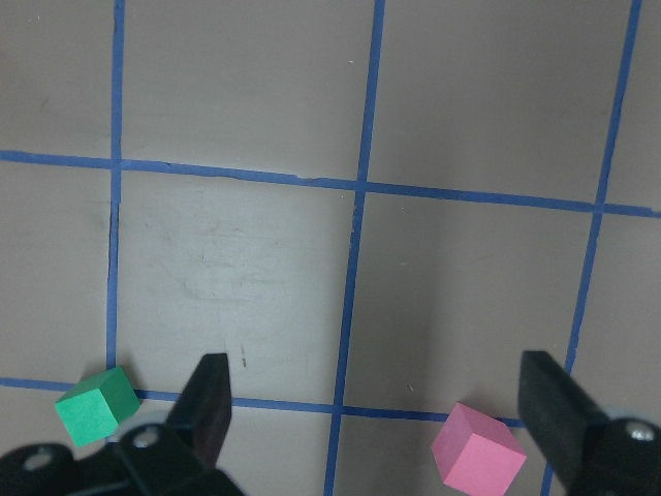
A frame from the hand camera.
Prompt: Tool tip moves 10 cm along its heading. Still short of the green cube at x=101, y=400 afterwards? Yes or no?
Response: yes

Prompt: How far away from the fingertips is the pink cube at x=478, y=455 (centimetres)? Leave out the unit.
Response: 36.4

Prompt: Along the tool's up/down axis, how far is the green cube at x=101, y=400 from the gripper's pointing line (centimetres)? Leave out the unit. Count up as positive.
Response: -16.3

Prompt: Does the green cube at x=101, y=400 appear on the left or right relative to the tool tip?
Response: left

